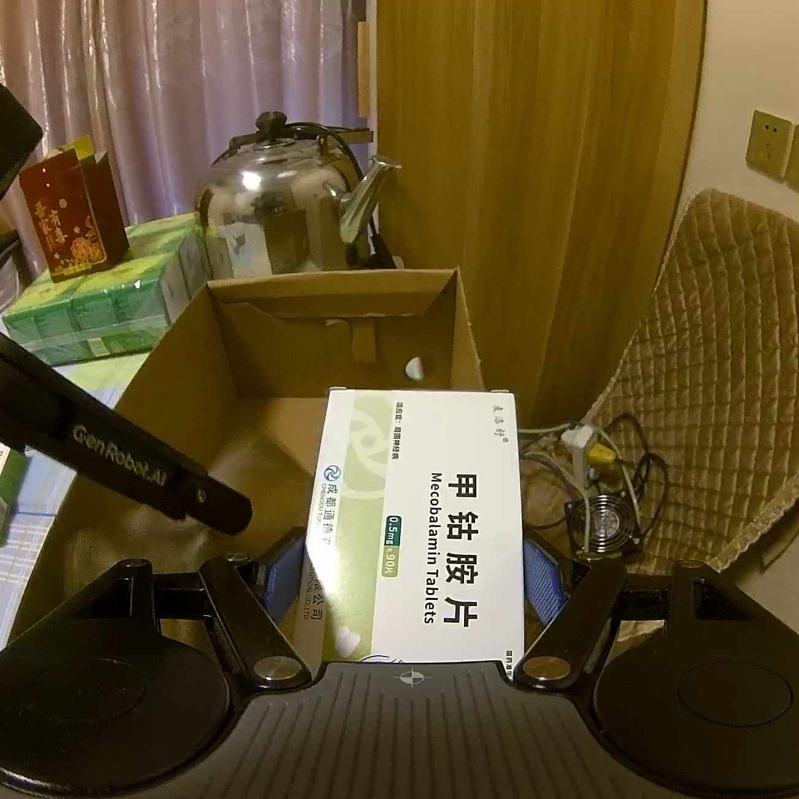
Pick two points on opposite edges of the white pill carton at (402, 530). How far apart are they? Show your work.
True span ≈ 6.2 cm
Opposite edges: (307, 528), (522, 533)
Span in the image = √((522 - 307)² + (533 - 528)²) = 215 px
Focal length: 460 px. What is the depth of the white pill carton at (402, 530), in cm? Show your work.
Depth = focal length × true span / span in the image = 460 × 6.2 / 215 = 13.3 cm
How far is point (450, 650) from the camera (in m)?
0.108
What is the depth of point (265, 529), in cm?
31.7
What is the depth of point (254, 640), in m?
0.063
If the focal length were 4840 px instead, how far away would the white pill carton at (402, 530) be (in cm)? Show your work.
Depth = focal length × true span / span in the image = 4840 × 6.2 / 215 = 139.6 cm
